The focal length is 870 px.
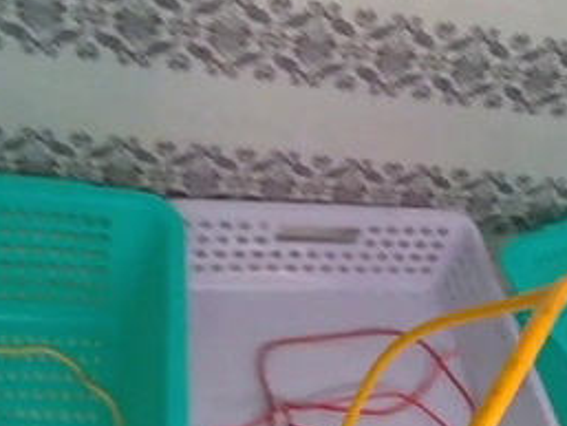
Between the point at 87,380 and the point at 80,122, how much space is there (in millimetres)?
180

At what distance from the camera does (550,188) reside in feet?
2.41

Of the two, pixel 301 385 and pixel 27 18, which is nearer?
pixel 27 18

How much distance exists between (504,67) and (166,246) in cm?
27.9

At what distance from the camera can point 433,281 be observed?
0.73 meters

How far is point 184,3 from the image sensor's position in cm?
58.0

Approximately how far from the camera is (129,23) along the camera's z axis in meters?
0.59

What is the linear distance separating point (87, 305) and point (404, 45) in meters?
0.29

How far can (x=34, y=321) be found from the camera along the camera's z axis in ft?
2.10

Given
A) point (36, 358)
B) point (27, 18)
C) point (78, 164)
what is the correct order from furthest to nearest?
point (78, 164) → point (36, 358) → point (27, 18)

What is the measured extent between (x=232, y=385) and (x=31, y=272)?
0.16 m

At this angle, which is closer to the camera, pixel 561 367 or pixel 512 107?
pixel 561 367

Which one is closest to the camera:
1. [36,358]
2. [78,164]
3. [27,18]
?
[27,18]

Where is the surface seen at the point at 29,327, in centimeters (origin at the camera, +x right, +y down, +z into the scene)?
(-17.6, 8.1, 63.7)

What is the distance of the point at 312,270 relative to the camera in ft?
2.31

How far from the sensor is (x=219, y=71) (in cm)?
62.0

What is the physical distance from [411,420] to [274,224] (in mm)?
181

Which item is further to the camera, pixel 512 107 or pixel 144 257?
pixel 512 107

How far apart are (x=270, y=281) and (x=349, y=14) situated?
8.89 inches

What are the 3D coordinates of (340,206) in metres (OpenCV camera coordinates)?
(0.046, -0.005, 0.677)

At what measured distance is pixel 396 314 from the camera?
0.72 metres

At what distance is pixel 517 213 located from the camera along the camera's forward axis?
0.75 metres

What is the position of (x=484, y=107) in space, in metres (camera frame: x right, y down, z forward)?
(0.157, -0.082, 0.666)
